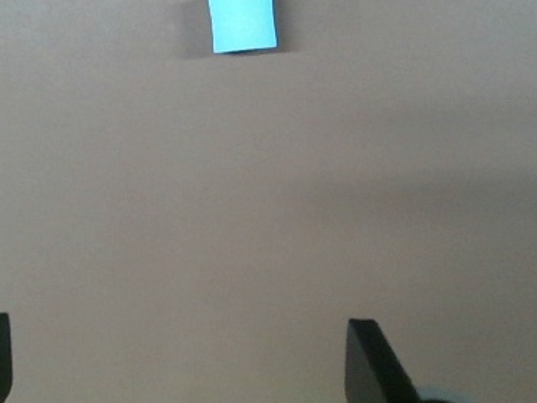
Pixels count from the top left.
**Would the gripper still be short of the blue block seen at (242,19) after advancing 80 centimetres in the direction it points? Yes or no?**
No

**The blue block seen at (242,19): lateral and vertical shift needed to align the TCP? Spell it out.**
Four centimetres right / fourteen centimetres up

